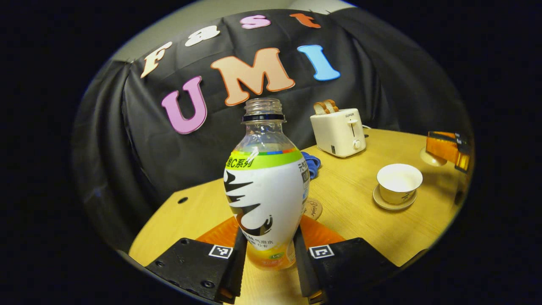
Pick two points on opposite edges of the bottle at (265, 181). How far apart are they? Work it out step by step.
Real span ≈ 5.9 cm
Edge pixels: (223, 174), (308, 190)
Apparent span = √((308 − 223)² + (190 − 174)²) = 86 px
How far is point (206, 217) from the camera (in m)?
0.334
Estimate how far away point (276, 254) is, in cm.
9.8
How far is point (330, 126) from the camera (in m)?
0.452
